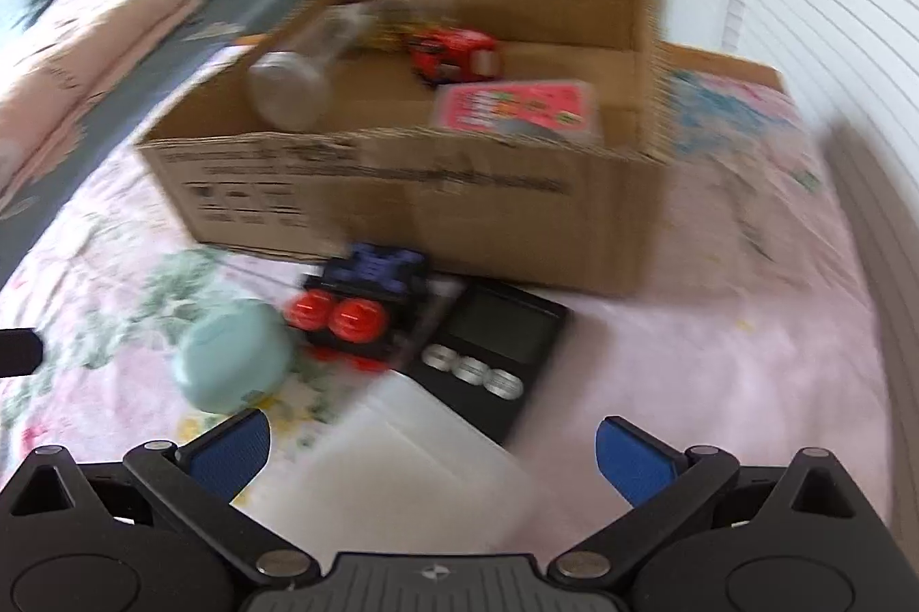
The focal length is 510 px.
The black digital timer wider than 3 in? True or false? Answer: False
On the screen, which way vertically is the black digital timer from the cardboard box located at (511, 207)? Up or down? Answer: Down
